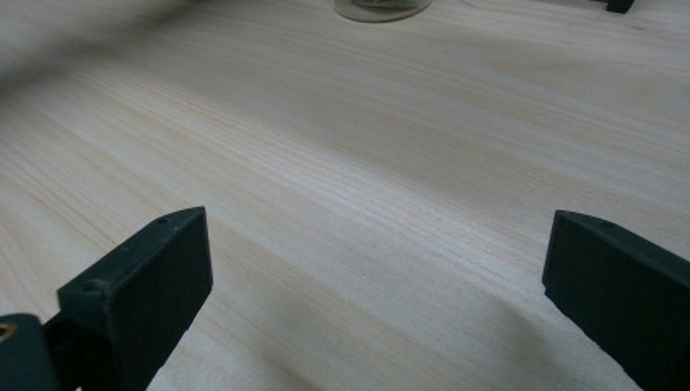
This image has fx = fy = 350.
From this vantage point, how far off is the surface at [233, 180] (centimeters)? Estimated at 15.1 centimeters.
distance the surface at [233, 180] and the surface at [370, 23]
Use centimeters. Close to 12.9 centimeters.
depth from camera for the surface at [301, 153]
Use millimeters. It's roughly 156 millimeters from the lens.
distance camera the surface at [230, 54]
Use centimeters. The surface at [230, 54] sits about 20.7 centimeters away.
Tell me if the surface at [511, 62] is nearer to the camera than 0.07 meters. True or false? False.
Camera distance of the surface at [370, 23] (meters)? Depth: 0.210 meters.
